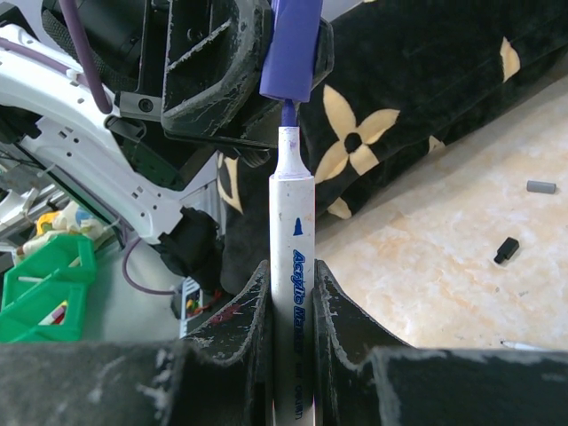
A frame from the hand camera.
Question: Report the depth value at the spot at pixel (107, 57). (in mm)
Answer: 238 mm

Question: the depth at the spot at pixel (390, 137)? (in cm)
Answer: 50.6 cm

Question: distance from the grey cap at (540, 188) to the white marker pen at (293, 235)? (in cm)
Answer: 46.9 cm

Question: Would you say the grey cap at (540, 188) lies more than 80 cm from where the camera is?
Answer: No

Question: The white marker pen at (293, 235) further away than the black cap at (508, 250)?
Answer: No

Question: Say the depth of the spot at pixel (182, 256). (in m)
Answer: 0.558 m

